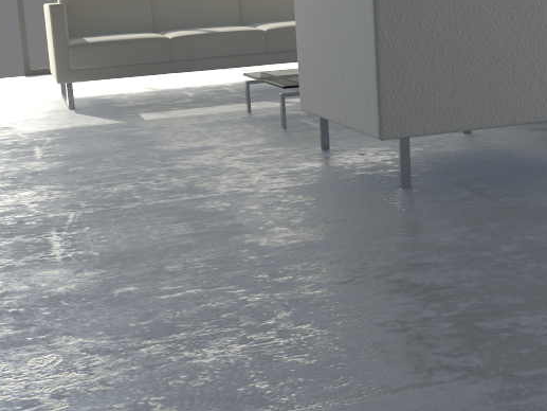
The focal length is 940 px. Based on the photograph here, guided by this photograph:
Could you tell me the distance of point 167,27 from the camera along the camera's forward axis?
232 inches

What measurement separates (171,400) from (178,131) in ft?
9.17

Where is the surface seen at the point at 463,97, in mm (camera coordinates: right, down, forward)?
(575, -324, 2824)

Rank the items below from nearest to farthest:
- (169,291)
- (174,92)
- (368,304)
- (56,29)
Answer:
(368,304), (169,291), (56,29), (174,92)

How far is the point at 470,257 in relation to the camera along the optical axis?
2137 millimetres

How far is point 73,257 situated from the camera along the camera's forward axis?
7.67ft

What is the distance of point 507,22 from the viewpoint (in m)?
2.81

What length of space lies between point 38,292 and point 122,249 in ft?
1.12

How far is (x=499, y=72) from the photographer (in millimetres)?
2837

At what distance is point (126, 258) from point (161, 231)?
0.25m

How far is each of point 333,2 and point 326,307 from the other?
56.1 inches

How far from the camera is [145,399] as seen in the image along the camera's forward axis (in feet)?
4.99

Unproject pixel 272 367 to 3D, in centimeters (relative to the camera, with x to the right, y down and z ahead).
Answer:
(0, 27, 162)

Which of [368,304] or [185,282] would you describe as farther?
[185,282]

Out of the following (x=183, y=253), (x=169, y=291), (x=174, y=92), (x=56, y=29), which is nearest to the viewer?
(x=169, y=291)

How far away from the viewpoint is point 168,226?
2.59 m

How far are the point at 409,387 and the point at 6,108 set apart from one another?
4480mm

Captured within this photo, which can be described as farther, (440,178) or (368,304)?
(440,178)

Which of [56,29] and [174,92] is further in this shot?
[174,92]

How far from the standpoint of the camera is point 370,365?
159 cm

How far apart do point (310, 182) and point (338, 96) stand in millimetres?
312

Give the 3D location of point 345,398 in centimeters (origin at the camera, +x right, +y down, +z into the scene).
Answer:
(11, 30, 148)

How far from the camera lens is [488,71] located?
2.83m
